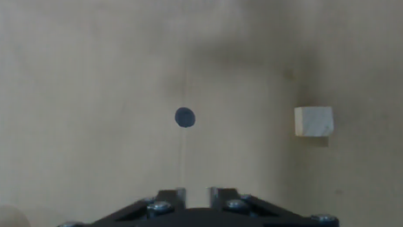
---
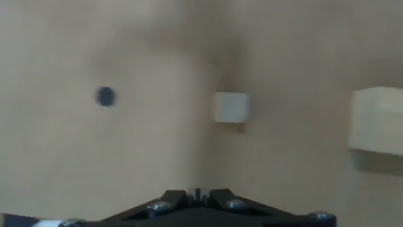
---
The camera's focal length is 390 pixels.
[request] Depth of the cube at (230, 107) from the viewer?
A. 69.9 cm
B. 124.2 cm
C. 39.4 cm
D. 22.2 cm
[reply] C
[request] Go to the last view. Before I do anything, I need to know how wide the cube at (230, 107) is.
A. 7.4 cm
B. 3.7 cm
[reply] B
